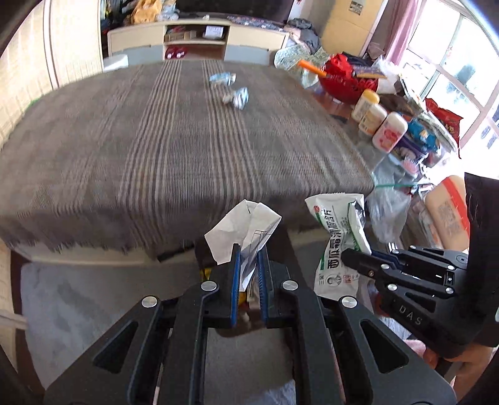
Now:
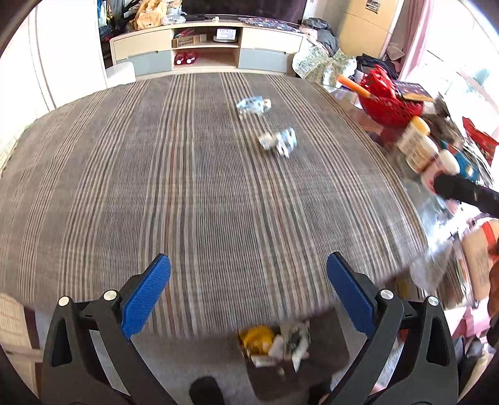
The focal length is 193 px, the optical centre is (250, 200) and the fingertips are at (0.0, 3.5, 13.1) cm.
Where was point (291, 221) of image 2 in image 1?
[237, 141]
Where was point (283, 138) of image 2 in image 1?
[237, 94]
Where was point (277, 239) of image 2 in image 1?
[225, 149]
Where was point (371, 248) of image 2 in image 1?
[306, 166]
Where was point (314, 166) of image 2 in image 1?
[262, 115]
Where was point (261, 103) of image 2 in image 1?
[229, 77]
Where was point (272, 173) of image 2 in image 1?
[228, 116]
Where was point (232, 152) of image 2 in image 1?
[202, 104]
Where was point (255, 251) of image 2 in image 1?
[207, 154]
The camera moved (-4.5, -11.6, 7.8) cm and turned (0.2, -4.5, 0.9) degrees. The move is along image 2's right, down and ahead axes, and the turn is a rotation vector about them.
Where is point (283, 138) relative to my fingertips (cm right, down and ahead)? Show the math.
In image 1: (237, 94)
Lens distortion: too large to triangulate
Estimated depth ≈ 24.2 cm
Right of the camera ≈ 4.3 cm
Down from the camera ≈ -8.2 cm
From the fingertips = (right, down, depth) - fingertips = (4.3, -8.2, 24.2) - (0.0, 3.5, 13.1) = (4.3, -11.7, 11.1) cm
Would closing now pinch that exact spot? no
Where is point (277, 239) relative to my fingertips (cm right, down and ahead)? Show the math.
In image 1: (225, 149)
Lens distortion: small
Corrected for the turn = (225, 149) rotated by (-0.2, 4.5, -0.9) degrees = (240, 150)
Disparity in y = 150 - 239 = -89 px
Pixels from centre = 150 - 200 = -50 px
Depth = (focal length * move down - pixels from centre * move ahead) / disparity = (193 * (-11.6) - (-50) * 7.8) / (-89) = (-2238.8 - (-390)) / (-89) = -1848.8 / (-89) = 20.8 cm
Right of the camera = (x - centre x) * depth / focal length = (277 - 250) * 20.8 / 193 = 2.9 cm
Down from the camera = (y - centre y) * depth / focal length = (239 - 200) * 20.8 / 193 = 4.2 cm
From the fingertips = (right, down, depth) - fingertips = (2.9, 4.2, 20.8) - (0.0, 3.5, 13.1) = (2.9, 0.7, 7.7) cm
Would closing now pinch that exact spot? no
